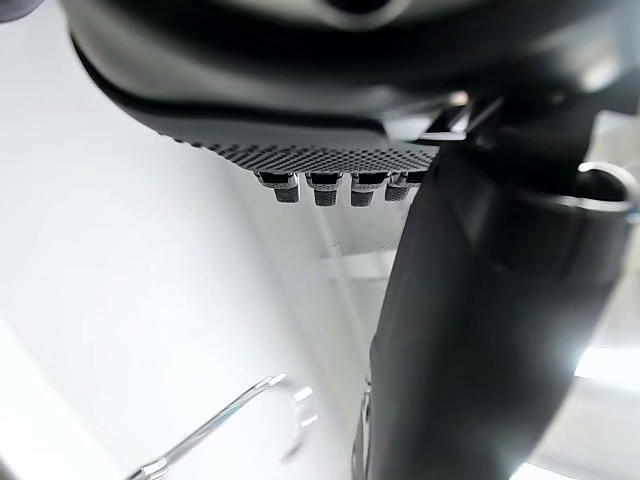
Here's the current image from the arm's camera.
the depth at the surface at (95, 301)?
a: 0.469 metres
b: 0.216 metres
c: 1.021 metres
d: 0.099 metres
c
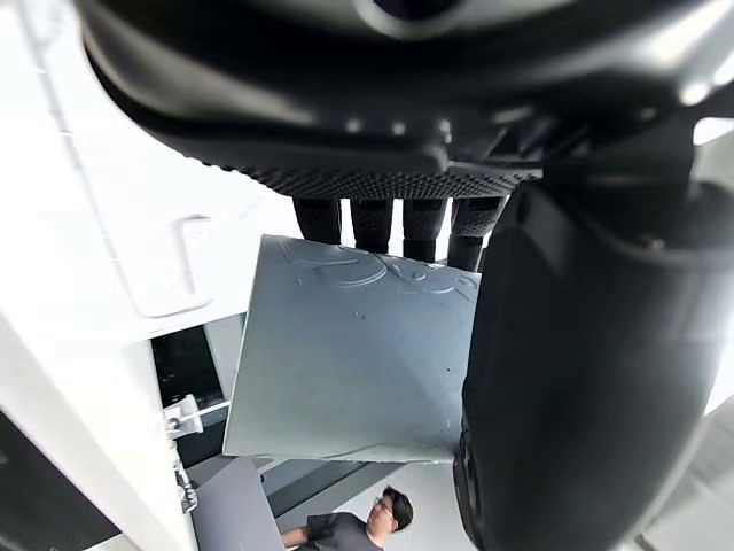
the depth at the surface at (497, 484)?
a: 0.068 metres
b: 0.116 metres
a
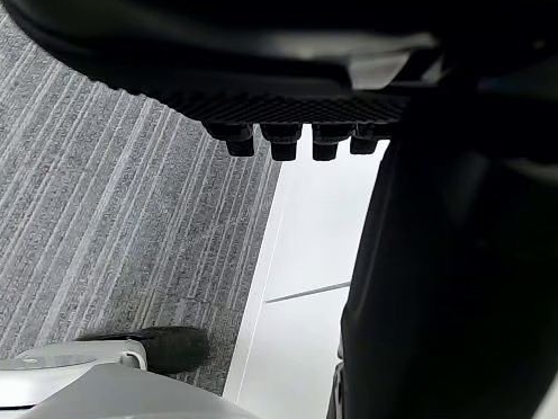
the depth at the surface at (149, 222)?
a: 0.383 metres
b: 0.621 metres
b
